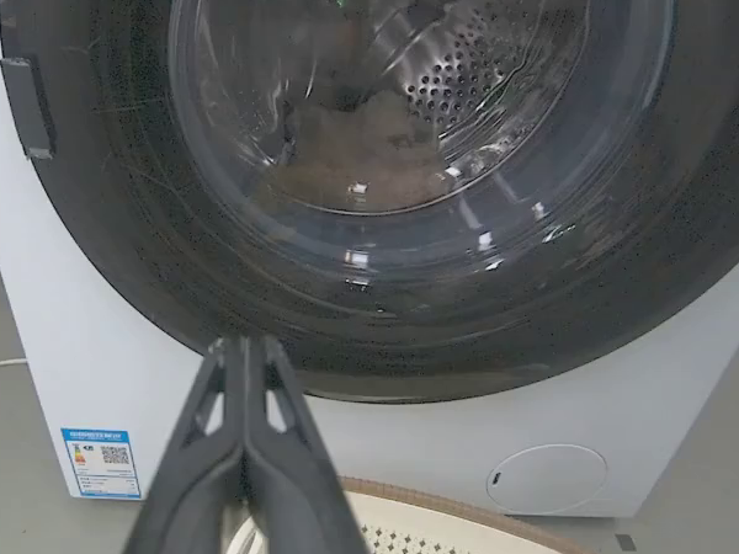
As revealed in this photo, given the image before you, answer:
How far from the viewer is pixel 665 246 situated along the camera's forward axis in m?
0.43

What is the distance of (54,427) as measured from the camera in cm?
54.4

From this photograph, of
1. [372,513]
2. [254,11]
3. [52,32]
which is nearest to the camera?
[52,32]

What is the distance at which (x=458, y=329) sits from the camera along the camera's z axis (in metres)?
0.47

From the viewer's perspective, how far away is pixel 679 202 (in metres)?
0.42

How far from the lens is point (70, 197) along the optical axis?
1.271 feet

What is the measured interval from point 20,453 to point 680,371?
72.4 centimetres

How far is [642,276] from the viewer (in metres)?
0.45

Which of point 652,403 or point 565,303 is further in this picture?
point 652,403

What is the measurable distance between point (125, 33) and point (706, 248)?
15.55 inches

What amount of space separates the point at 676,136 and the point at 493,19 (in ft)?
0.44

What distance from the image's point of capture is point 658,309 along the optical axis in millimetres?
461

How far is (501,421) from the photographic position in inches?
22.97

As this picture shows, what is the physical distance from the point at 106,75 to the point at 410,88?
0.687 ft

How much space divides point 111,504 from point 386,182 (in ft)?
1.57

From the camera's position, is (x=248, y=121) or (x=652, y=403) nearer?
(x=248, y=121)

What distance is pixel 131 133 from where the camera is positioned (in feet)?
1.26

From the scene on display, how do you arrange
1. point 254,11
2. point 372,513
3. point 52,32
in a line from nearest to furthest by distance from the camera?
point 52,32, point 254,11, point 372,513

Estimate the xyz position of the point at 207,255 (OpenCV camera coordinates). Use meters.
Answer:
(-0.120, -0.016, 0.435)

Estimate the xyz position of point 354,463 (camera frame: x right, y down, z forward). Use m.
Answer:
(-0.016, 0.188, 0.600)

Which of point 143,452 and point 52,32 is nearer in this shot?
point 52,32

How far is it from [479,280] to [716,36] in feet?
0.65

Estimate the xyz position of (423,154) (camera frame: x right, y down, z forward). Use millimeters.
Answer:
(37, -91, 475)
